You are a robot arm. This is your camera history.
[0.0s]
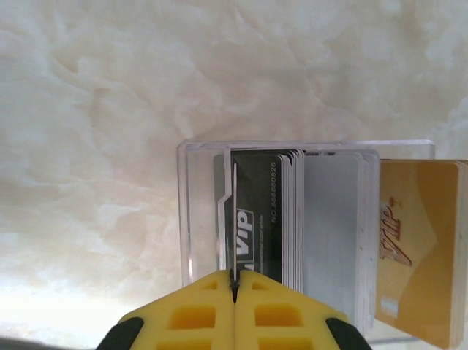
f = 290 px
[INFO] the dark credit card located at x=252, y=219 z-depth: 140 millimeters
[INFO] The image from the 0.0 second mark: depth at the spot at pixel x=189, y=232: 173 millimeters
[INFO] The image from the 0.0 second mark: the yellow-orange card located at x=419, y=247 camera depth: 134 millimeters
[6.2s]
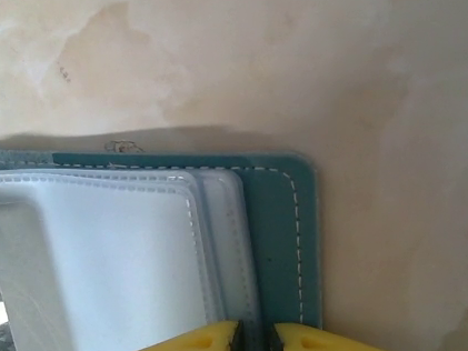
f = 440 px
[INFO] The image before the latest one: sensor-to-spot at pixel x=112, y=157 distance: 158 millimeters
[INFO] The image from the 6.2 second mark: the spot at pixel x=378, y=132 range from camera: 75 millimeters
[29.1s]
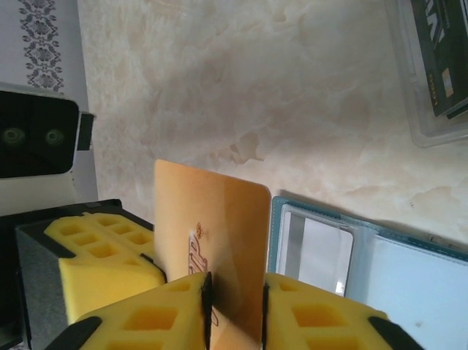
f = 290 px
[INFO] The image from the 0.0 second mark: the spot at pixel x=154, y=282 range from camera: 170 millimeters
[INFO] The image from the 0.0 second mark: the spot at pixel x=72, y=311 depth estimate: 159 millimeters
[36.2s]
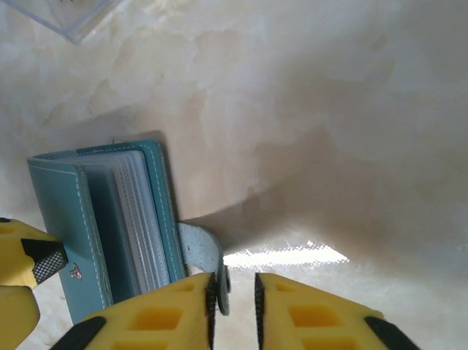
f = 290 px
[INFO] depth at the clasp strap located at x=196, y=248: 135 millimeters
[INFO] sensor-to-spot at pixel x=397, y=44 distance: 88 millimeters
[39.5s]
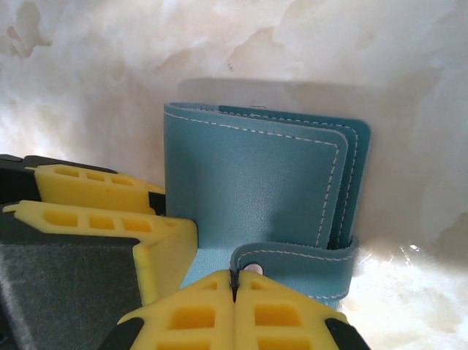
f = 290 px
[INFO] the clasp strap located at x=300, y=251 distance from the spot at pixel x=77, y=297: 70 millimeters
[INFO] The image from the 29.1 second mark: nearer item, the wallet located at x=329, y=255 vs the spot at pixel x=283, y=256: The wallet located at x=329, y=255
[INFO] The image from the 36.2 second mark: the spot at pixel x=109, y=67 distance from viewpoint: 136 millimeters
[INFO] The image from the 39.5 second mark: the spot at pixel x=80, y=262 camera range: 78 millimeters
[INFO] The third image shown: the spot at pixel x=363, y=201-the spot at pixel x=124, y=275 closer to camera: The spot at pixel x=124, y=275
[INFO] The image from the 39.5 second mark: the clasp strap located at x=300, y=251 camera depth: 97 millimeters
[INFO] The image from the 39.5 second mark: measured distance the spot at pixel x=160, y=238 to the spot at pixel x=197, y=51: 76 millimeters
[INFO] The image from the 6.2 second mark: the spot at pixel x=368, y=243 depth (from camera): 82 millimeters
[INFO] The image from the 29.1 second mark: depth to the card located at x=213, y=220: 86 millimeters
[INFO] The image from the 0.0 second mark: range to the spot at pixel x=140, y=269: 167 millimeters
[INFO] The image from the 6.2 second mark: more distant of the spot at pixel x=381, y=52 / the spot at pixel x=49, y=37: The spot at pixel x=49, y=37
